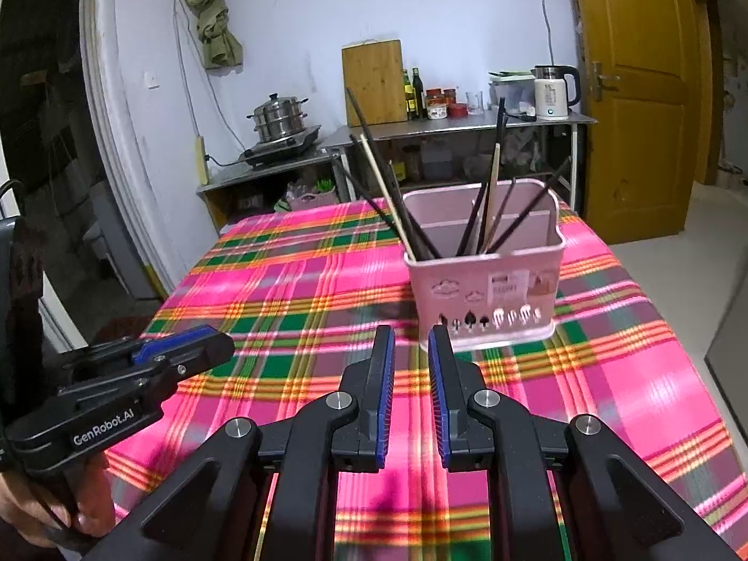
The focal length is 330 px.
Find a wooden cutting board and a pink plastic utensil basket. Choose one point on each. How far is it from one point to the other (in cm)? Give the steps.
Wooden cutting board: pixel (373, 70), depth: about 147.9 cm
Pink plastic utensil basket: pixel (497, 299), depth: about 30.0 cm
Difference across the image: about 101.3 cm
Depth difference = 147.9 - 30.0 = 117.9 cm
Distance = sqrt(difference across the image^2 + depth difference^2) = sqrt(101.3^2 + 117.9^2) = 155.4 cm
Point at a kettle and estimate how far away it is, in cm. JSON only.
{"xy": [551, 86], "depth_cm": 112.9}
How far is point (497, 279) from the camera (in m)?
0.29
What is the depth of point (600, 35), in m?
1.05
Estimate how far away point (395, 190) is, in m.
0.28
